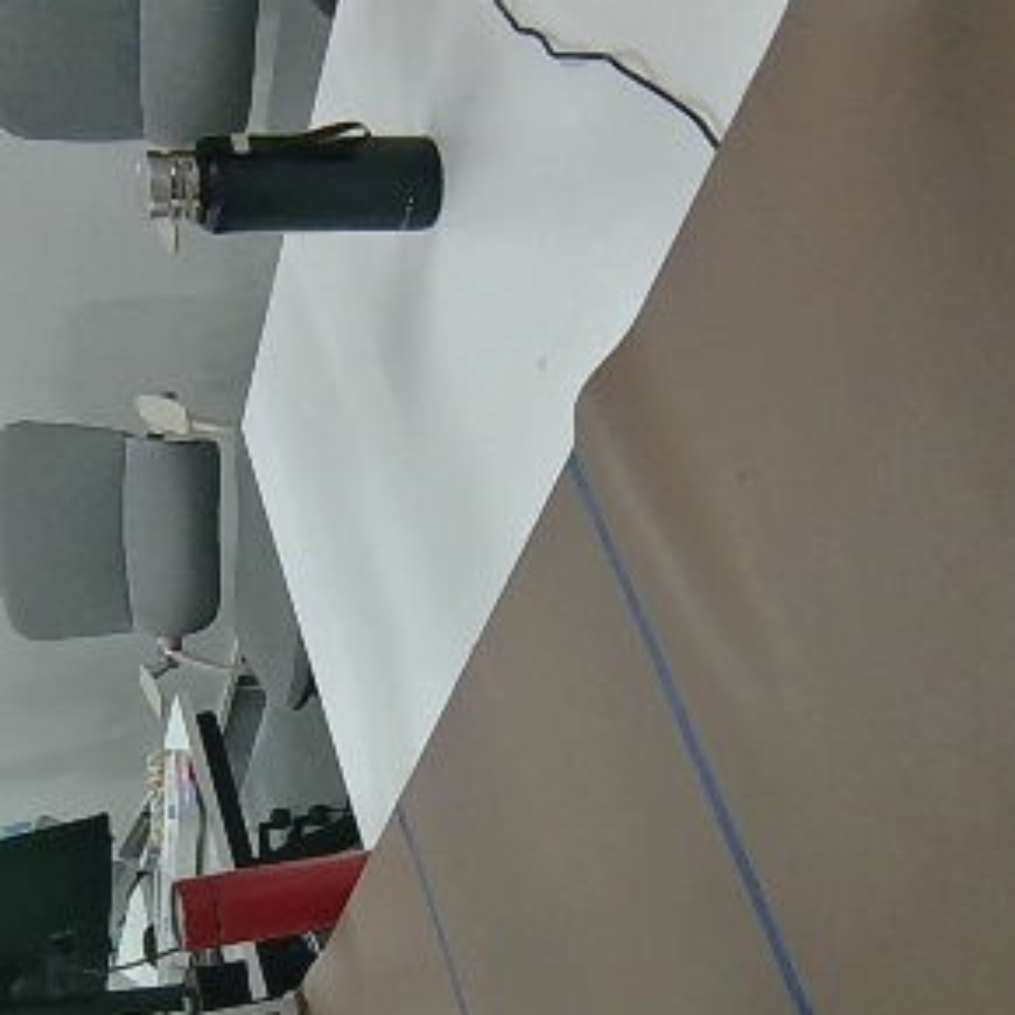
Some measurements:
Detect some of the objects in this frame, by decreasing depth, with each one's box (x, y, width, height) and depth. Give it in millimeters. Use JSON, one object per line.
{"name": "red cylinder", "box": [175, 850, 193, 98], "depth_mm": 1400}
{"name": "black thermos bottle", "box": [144, 122, 300, 112], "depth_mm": 1212}

